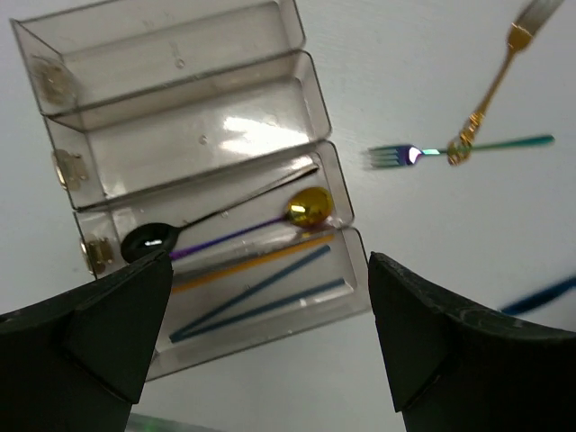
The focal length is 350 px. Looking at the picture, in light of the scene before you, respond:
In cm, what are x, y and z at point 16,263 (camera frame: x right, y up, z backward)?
(-26.5, -4.4, -34.9)

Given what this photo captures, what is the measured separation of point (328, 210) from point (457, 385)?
0.29 metres

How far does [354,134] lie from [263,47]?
0.419ft

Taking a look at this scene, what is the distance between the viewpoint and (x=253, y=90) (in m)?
0.36

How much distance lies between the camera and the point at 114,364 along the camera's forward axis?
100 mm

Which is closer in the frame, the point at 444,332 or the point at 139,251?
the point at 444,332

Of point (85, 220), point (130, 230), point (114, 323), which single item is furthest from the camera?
point (130, 230)

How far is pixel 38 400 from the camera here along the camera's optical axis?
7.0 cm

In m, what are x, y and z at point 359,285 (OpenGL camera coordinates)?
(0.083, -0.070, -0.375)

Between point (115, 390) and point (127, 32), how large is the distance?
0.34 meters

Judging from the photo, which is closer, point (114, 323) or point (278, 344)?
point (114, 323)

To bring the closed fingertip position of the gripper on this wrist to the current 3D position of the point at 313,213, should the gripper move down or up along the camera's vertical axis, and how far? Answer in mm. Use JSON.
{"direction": "up", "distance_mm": 23}

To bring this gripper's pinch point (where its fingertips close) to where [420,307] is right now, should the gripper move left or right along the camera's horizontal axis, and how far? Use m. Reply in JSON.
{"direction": "right", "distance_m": 0.041}

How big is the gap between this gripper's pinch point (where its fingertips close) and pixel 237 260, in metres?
0.22

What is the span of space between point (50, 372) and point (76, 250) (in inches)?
12.64

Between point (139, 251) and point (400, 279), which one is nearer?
point (400, 279)

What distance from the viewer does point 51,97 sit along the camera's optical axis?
0.980 ft

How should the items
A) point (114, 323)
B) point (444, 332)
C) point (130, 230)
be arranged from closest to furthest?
point (444, 332) < point (114, 323) < point (130, 230)

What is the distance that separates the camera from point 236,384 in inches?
14.66

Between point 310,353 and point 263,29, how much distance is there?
1.112 ft

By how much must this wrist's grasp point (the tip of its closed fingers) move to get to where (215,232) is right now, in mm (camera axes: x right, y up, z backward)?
(-62, 3, -211)

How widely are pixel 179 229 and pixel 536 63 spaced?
1.373 ft

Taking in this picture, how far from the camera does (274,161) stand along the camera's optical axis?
362 millimetres

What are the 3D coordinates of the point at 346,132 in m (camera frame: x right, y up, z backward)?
(0.068, 0.090, -0.366)

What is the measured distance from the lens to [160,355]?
365 mm

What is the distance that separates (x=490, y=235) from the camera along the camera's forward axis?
38.3cm

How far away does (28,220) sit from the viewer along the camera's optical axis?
34.8 cm
